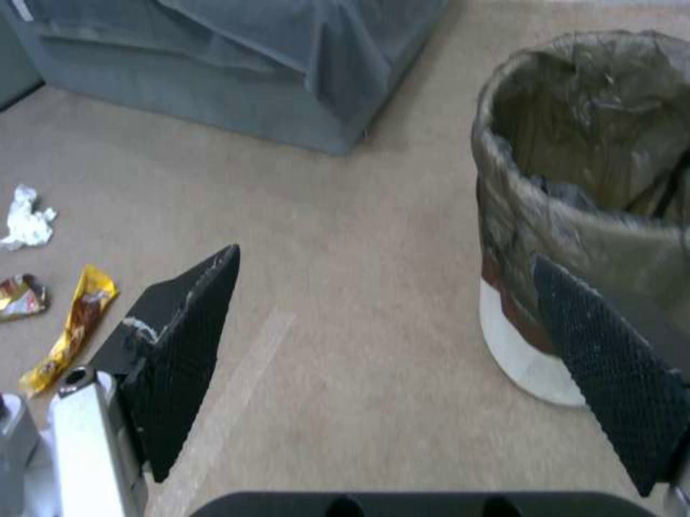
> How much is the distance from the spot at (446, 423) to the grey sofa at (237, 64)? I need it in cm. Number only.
65
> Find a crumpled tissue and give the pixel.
(26, 220)
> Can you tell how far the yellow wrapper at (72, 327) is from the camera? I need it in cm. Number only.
63
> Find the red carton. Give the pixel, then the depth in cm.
not visible
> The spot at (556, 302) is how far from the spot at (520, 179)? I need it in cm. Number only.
22
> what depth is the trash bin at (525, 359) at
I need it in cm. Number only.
43
